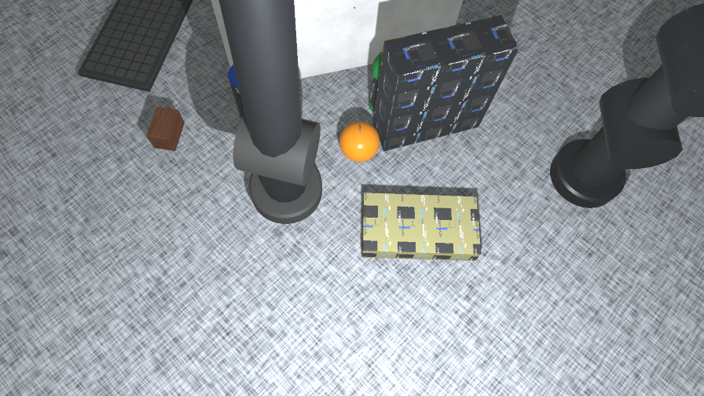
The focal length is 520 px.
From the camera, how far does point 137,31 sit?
0.943 m

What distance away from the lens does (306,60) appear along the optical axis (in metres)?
0.896

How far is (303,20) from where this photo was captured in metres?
0.805

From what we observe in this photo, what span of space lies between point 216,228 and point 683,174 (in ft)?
2.611

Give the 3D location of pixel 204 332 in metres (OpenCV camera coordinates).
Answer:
(-0.216, 0.198, 0.758)

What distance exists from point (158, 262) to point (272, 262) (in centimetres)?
17.4

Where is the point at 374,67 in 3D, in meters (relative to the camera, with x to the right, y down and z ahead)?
(0.035, -0.205, 0.816)

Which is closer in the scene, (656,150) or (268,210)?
(656,150)

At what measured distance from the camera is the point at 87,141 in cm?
87.2

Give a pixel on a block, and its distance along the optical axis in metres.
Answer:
(166,129), 0.839 metres

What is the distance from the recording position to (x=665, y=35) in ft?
1.970

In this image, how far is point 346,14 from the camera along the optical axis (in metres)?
0.818

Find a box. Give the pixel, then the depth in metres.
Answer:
[440, 80], 0.730 metres

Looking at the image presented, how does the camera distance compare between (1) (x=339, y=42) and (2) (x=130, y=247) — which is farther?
(1) (x=339, y=42)

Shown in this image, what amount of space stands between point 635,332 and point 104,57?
989 mm

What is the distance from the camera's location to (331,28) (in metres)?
0.839

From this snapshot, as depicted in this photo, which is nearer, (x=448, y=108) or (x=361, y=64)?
(x=448, y=108)

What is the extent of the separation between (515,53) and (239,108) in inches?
16.85

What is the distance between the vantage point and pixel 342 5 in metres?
0.797
